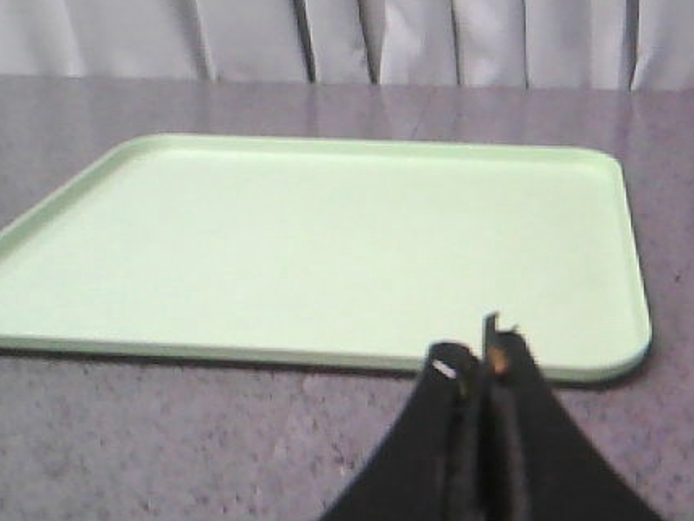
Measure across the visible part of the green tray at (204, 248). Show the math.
Real size ≈ 37.9 cm
Edge pixels: (1, 232), (637, 268)
Size in the image = sqrt((637 - 1)^2 + (268 - 232)^2) = 637 px
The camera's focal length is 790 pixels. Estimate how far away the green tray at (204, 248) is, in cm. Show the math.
Depth = focal length * real size / size in the image = 790 * 37.9 / 637 = 47.0 cm
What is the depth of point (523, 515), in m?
0.071
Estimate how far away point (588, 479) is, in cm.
7.6
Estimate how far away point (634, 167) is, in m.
0.605
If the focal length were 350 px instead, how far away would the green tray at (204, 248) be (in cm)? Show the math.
Depth = focal length * real size / size in the image = 350 * 37.9 / 637 = 20.8 cm
